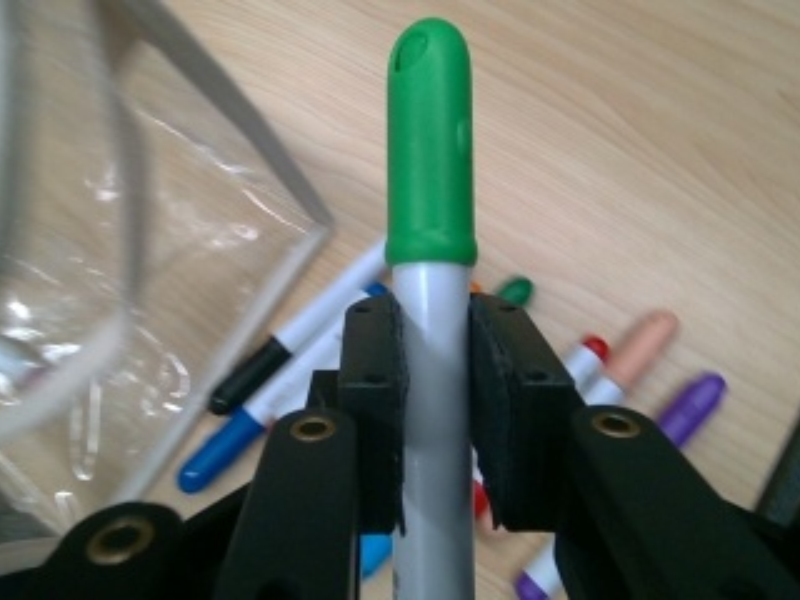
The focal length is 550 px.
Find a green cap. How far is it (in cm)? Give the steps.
Location: (431, 106)
Edge pixels: (388, 141), (471, 141)
Size in pixels = 471 - 388 = 83 px
True size ≈ 1.7 cm
Depth = focal length × true size / size in pixels = 550 × 1.7 / 83 = 11.3 cm
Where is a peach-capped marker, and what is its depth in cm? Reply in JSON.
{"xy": [643, 343], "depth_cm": 26.5}
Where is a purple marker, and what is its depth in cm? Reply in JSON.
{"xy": [691, 406], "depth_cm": 24.9}
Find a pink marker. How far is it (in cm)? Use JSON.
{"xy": [8, 356], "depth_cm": 28.6}
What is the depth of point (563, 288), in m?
0.280
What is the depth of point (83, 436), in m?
0.272
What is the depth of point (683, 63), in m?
0.312
